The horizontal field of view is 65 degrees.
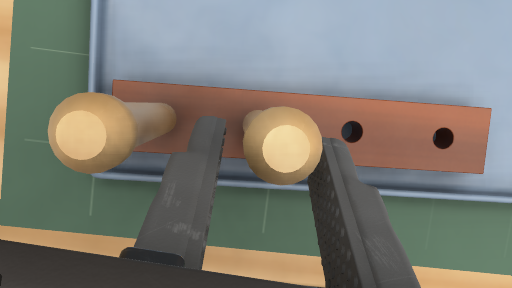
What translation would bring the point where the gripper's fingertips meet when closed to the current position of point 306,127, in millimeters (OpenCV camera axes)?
(8, -7, -50)

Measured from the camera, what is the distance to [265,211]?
0.785ft

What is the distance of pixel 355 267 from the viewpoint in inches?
3.63

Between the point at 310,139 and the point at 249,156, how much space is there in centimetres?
1.6

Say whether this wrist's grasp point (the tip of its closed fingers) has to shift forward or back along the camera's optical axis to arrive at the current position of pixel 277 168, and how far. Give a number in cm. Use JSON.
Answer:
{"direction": "back", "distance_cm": 5.1}

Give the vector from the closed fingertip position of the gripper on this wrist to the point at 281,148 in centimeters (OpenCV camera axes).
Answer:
(0.2, -0.1, -5.2)

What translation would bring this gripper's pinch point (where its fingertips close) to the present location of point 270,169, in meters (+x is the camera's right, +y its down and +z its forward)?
(-0.001, 0.004, -0.051)

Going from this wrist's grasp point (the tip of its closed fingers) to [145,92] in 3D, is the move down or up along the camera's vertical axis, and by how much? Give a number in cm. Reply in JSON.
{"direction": "up", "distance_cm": 2.8}

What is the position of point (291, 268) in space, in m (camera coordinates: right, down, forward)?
(0.021, 0.075, 0.244)

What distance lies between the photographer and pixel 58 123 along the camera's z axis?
0.318ft

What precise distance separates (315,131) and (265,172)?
0.017m

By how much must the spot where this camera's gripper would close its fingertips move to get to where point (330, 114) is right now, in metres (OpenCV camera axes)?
(0.034, -0.018, 0.059)

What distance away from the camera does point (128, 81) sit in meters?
0.204

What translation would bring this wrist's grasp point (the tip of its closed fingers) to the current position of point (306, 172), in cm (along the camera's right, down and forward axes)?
(0.9, 0.5, -4.7)

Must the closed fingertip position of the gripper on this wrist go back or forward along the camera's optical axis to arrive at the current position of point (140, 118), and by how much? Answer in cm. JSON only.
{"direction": "back", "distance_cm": 2.4}

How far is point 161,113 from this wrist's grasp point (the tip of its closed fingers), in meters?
0.049

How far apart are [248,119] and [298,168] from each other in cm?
7.3

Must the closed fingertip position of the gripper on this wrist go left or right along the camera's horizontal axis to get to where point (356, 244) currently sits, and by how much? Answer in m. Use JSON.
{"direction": "right", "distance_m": 0.020}

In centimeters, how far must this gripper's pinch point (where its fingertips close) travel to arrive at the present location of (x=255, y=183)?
7.1

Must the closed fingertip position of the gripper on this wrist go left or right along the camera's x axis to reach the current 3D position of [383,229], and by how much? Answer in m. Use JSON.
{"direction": "right", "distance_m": 0.029}
